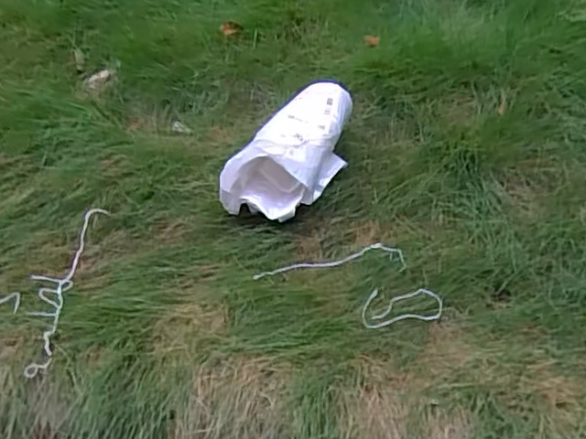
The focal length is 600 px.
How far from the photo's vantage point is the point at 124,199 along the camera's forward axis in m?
1.012

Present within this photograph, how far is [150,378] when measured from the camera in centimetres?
70.0

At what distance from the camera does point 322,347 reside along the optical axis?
74.7 centimetres

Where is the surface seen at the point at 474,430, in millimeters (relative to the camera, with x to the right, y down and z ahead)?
(201, 233, 663)

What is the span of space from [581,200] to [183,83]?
2.620ft

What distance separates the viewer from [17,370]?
712 millimetres

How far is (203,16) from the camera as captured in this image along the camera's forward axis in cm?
145.9

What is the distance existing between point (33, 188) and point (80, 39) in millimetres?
524

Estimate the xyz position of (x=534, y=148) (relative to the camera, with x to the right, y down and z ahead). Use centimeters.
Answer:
(41.8, -12.3, 104.2)

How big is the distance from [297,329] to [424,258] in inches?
9.53

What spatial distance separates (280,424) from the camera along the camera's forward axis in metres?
0.677

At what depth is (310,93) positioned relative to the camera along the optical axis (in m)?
1.032

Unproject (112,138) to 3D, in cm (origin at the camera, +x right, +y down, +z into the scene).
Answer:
(-33.5, -15.0, 111.4)

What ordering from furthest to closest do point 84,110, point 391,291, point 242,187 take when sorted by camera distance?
point 84,110 > point 242,187 > point 391,291

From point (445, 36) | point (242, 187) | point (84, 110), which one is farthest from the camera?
point (445, 36)

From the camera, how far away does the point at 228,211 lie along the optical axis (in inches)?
39.13

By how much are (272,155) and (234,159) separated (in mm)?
61

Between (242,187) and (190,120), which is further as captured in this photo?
(190,120)

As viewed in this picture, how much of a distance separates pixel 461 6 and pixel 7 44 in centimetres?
111.5

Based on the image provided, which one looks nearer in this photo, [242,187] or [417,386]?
[417,386]

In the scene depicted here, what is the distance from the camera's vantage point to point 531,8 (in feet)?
4.622

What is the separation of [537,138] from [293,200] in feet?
1.469

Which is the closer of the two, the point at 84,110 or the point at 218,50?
the point at 84,110
